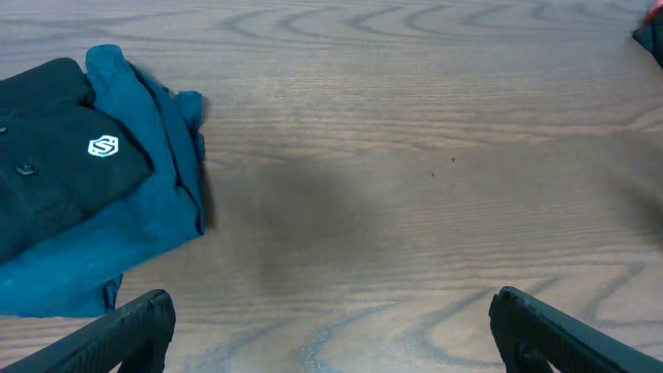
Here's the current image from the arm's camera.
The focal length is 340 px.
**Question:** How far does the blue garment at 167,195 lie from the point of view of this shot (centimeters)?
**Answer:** The camera is 31.1cm from the blue garment at 167,195.

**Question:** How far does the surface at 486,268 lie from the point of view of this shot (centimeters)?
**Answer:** The camera is 37.5cm from the surface at 486,268.

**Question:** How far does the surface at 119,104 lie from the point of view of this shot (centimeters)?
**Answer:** The camera is 33.6cm from the surface at 119,104.

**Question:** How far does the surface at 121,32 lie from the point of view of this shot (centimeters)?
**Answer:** The camera is 49.0cm from the surface at 121,32.

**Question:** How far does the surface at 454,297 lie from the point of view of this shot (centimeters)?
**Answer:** The camera is 35.8cm from the surface at 454,297.

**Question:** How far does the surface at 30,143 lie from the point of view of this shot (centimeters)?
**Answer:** The camera is 26.3cm from the surface at 30,143.

